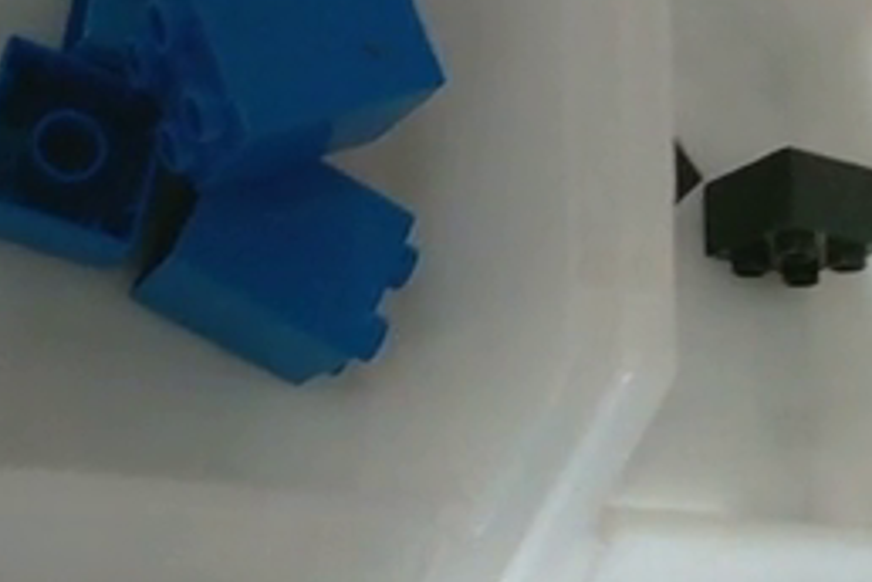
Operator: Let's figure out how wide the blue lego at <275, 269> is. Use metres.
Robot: 0.044 metres.
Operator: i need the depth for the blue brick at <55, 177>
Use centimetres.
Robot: 23.5 centimetres.
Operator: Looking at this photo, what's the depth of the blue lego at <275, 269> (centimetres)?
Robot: 24.0 centimetres.
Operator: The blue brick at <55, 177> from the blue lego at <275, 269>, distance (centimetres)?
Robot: 4.2 centimetres.
